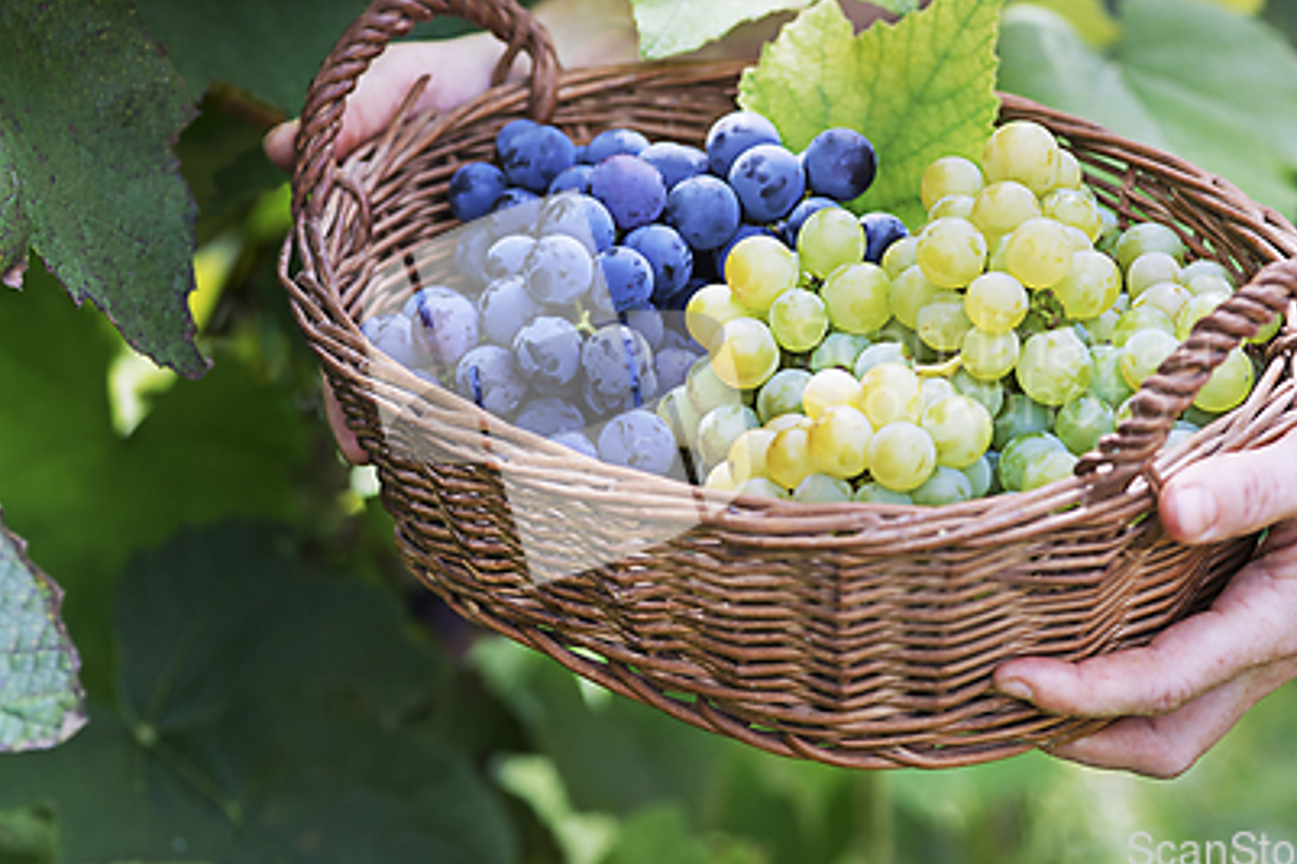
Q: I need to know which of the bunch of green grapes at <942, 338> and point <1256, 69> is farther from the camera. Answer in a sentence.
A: Between point <1256, 69> and the bunch of green grapes at <942, 338>, the one that lies farther from the camera is point <1256, 69>.
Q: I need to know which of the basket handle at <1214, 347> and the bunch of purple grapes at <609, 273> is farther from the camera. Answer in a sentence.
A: Between the bunch of purple grapes at <609, 273> and the basket handle at <1214, 347>, the one that lies farther from the camera is the bunch of purple grapes.
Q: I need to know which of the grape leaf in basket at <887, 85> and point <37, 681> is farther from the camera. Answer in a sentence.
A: Between point <37, 681> and the grape leaf in basket at <887, 85>, the one that lies farther from the camera is the grape leaf in basket at <887, 85>.
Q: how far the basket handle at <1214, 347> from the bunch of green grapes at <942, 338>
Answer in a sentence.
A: In the real scene, the basket handle at <1214, 347> and the bunch of green grapes at <942, 338> are separated by 10.6 centimetres, point to point.
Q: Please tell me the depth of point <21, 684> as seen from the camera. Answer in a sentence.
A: Point <21, 684> is at a depth of 49.1 centimetres.
